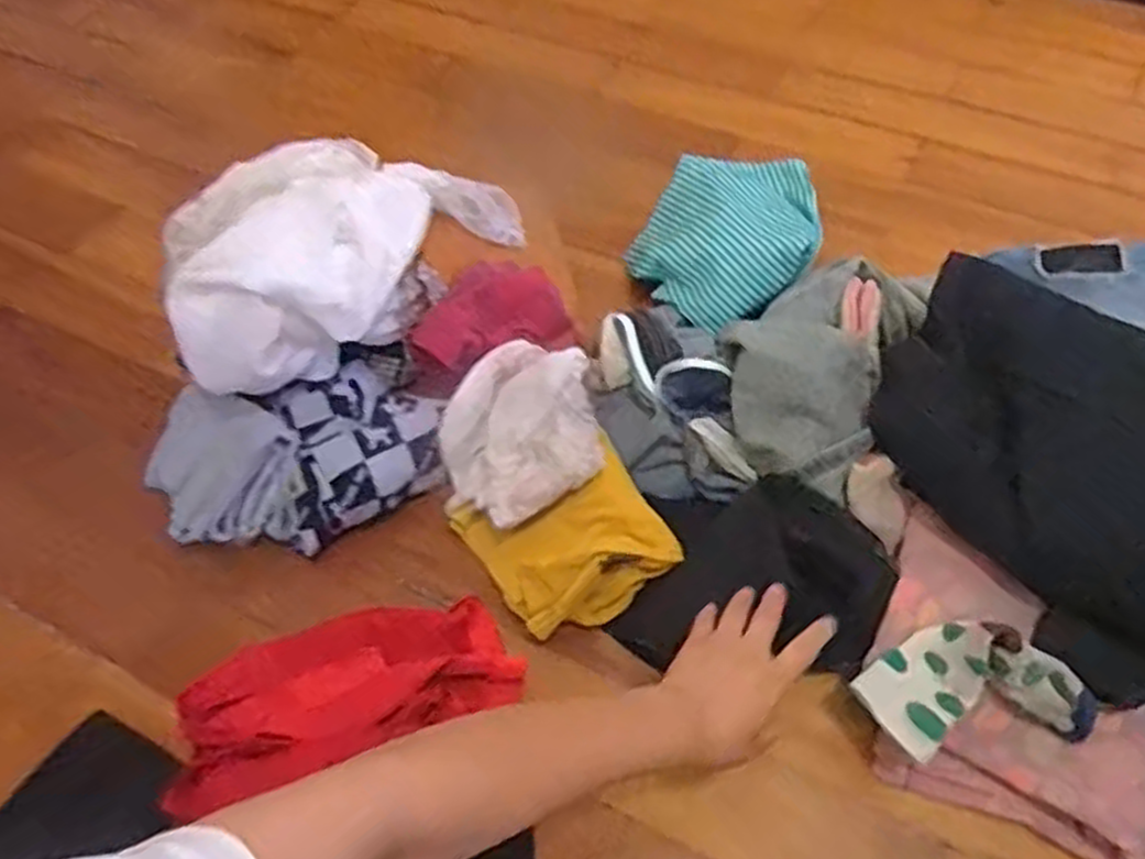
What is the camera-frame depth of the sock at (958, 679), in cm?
63.6
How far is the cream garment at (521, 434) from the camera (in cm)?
80.4
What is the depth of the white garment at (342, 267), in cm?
81.5
